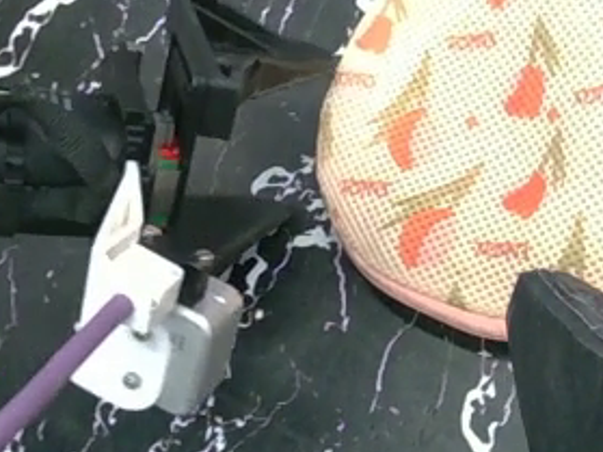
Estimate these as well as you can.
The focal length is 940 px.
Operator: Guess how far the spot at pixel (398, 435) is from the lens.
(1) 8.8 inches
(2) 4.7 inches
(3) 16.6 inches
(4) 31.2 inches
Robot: 3
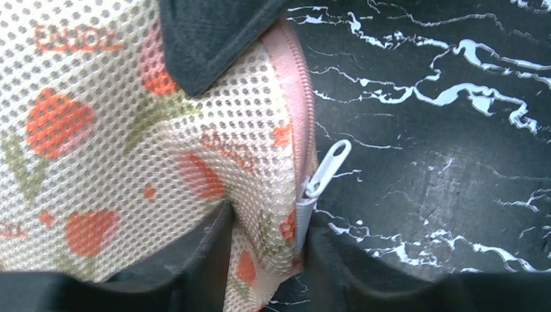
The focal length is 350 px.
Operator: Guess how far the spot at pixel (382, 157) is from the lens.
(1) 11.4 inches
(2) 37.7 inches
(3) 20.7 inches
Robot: 1
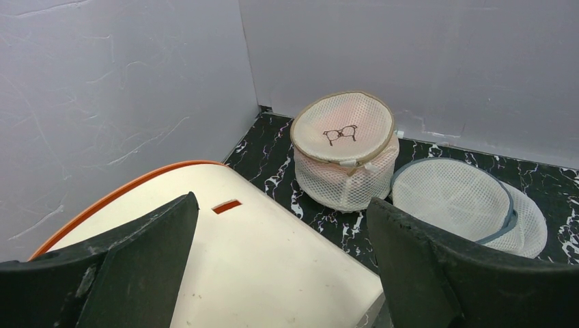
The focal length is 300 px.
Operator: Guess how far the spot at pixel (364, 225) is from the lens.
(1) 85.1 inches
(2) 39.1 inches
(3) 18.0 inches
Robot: 3
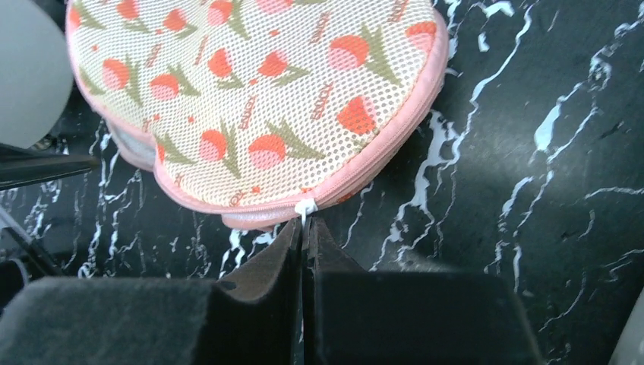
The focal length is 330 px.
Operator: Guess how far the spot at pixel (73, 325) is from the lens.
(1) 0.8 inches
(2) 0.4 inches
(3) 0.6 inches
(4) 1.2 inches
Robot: 4
